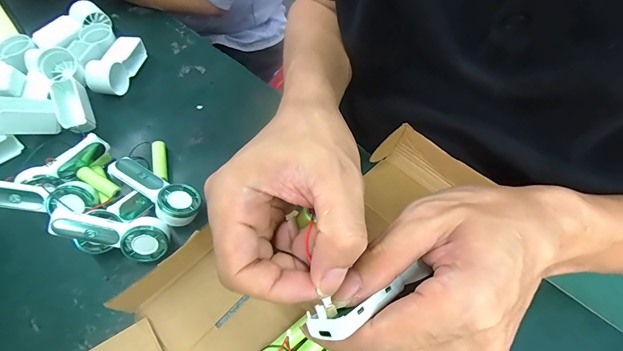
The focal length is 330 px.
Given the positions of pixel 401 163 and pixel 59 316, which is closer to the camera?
pixel 59 316

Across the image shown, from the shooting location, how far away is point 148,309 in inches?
10.90

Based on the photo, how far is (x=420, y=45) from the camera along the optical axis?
0.873 feet

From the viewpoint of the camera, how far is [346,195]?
0.516ft

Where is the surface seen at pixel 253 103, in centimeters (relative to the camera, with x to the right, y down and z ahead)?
(-7.3, -9.1, 41.1)

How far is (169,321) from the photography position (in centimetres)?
27.9

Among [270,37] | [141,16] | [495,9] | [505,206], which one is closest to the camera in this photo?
[505,206]

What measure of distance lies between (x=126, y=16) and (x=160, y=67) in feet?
0.407

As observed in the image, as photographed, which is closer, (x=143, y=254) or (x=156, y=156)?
(x=143, y=254)

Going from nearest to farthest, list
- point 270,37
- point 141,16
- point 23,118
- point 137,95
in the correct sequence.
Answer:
point 23,118 → point 137,95 → point 141,16 → point 270,37

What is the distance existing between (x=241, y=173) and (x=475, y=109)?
21.6cm

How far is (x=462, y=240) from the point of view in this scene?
0.156 meters

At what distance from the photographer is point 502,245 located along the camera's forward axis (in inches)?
6.03

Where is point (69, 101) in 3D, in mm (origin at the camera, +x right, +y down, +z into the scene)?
(-291, -89, 395)

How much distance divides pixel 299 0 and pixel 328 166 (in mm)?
266

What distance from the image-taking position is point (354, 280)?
0.538 ft

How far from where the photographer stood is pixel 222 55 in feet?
1.492

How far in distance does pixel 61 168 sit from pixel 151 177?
0.093 metres

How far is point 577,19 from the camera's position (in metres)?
0.184

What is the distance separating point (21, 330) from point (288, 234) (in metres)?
0.270

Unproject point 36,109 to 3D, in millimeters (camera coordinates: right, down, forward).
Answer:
(-298, -71, 355)

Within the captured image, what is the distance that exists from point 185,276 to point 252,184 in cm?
18.1

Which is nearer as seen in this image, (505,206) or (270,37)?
(505,206)
